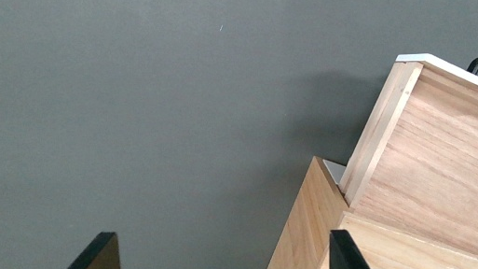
(1) Would the gripper have to move left or right to meet the drawer at (451, 161)? Return JSON.
Solution: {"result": "right"}
(2) What's the depth to the drawer at (451, 161) in centimeters? Return JSON.
Solution: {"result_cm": 48.4}
